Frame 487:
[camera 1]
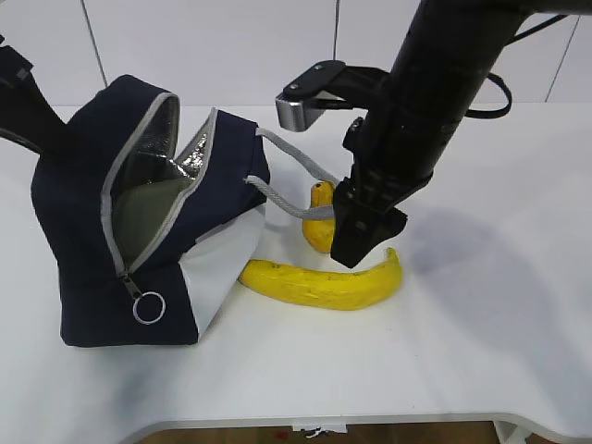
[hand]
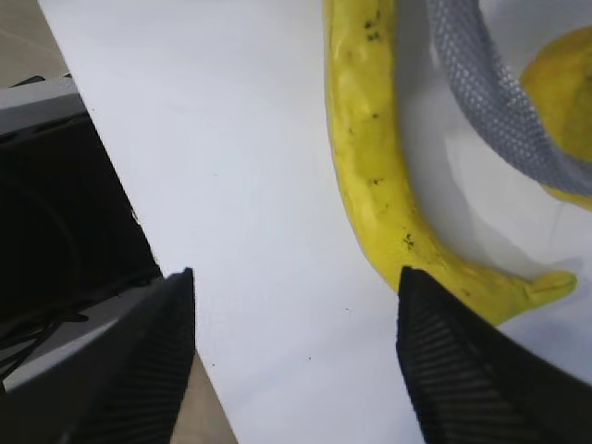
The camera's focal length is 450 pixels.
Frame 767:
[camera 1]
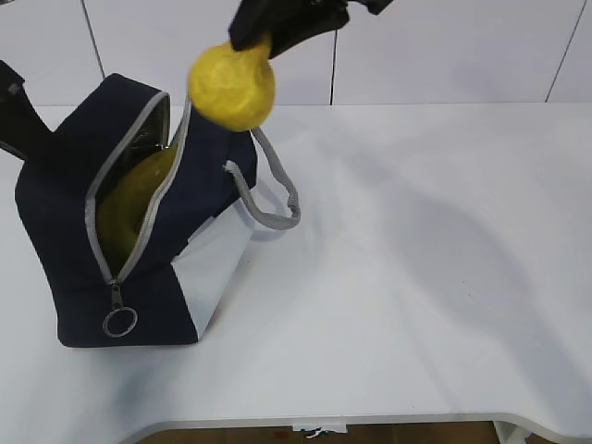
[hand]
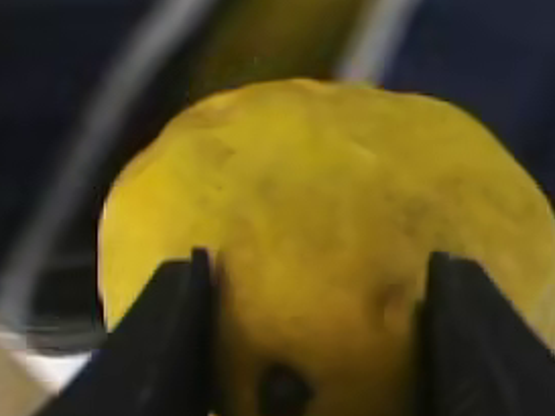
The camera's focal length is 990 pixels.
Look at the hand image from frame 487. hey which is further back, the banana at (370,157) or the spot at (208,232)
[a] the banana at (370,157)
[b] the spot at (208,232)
b
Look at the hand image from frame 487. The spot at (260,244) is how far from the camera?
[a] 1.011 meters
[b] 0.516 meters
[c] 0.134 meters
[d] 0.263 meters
d
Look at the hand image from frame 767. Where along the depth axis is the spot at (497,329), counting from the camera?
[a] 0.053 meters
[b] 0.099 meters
b
